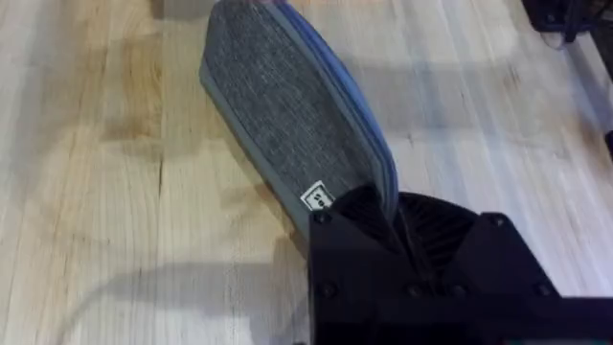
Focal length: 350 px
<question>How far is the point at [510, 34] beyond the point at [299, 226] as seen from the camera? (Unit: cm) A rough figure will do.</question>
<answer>12 cm, approximately.</answer>
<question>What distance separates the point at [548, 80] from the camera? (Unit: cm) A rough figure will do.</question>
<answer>Somewhere near 36 cm.</answer>
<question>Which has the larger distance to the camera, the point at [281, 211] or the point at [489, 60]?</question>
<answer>The point at [489, 60] is further away.</answer>
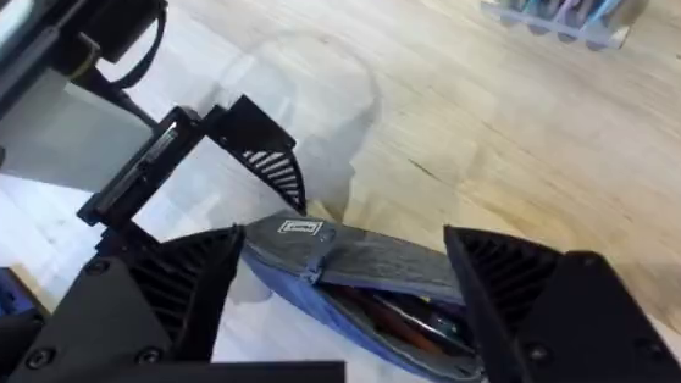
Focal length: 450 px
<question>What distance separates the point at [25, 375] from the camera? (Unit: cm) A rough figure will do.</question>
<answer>Somewhere near 10 cm.</answer>
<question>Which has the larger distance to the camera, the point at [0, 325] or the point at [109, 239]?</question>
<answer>The point at [0, 325] is further away.</answer>
